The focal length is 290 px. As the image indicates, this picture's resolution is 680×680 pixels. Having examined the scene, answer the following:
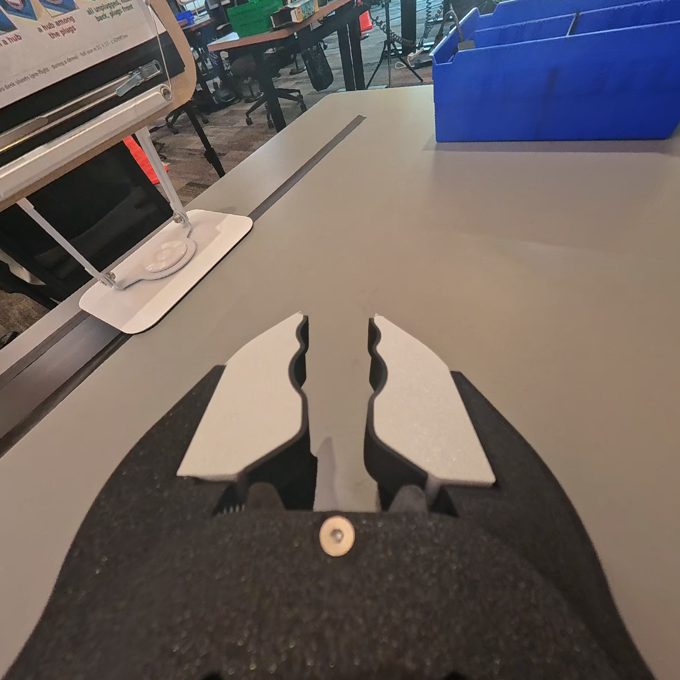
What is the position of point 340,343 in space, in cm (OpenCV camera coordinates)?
(0.0, 0.3, 26.2)

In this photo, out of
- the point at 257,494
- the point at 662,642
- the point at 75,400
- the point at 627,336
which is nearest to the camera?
the point at 257,494

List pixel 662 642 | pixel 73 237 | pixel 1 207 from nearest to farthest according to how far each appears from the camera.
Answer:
1. pixel 662 642
2. pixel 1 207
3. pixel 73 237

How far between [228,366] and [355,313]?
0.197 m

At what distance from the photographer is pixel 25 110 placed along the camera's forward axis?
0.763ft

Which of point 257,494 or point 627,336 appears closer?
point 257,494

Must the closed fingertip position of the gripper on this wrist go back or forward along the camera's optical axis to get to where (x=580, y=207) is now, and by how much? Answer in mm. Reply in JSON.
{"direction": "forward", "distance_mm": 153}

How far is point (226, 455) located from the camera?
0.216 feet

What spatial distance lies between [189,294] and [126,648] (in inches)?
14.40

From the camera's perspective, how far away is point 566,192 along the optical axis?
31.3cm

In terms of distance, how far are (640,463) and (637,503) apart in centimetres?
2.3

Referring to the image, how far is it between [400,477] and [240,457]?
0.038 metres

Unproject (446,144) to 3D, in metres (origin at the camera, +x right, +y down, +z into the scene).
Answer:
(0.162, -0.296, 0.432)

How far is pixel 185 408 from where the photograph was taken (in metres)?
0.077

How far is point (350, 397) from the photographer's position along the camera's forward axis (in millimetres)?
229

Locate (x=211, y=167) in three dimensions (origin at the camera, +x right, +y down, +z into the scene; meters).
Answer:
(-1.179, -1.578, 2.613)

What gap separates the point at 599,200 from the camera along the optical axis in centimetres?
29.6

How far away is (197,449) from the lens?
0.067 meters

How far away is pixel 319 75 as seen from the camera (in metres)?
2.743

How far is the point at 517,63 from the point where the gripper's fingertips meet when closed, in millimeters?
412

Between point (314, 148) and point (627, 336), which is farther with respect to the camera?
point (314, 148)

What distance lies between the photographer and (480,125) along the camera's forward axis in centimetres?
39.6

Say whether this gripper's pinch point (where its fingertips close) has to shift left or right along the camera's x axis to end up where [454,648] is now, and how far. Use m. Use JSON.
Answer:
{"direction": "right", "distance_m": 0.016}

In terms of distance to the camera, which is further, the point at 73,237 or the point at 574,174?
the point at 73,237

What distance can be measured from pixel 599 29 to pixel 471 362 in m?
0.559

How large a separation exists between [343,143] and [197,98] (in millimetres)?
4619

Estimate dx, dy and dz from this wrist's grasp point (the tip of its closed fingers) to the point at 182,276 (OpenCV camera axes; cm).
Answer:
(-20.5, -7.3, 22.8)
